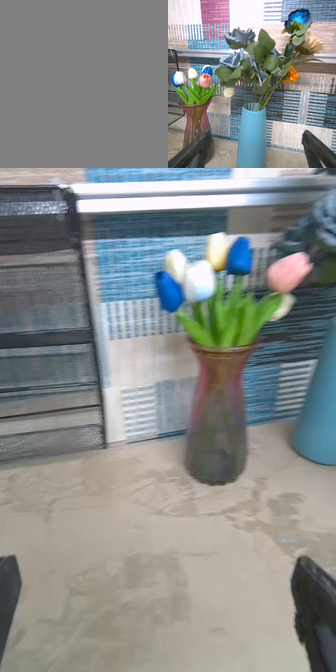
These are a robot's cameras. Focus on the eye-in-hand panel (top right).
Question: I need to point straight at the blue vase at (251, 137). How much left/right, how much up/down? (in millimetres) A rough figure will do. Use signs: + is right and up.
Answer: -11, -161

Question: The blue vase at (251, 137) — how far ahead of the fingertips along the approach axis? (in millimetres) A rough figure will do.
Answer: 113

